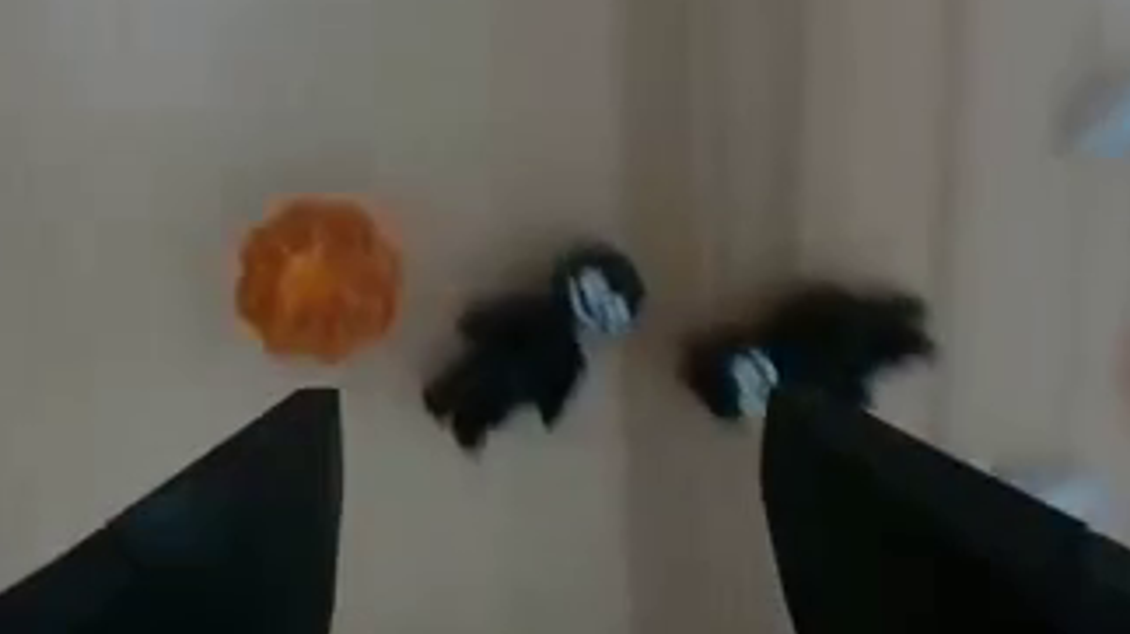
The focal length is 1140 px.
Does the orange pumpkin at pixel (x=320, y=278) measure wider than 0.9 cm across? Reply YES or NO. YES
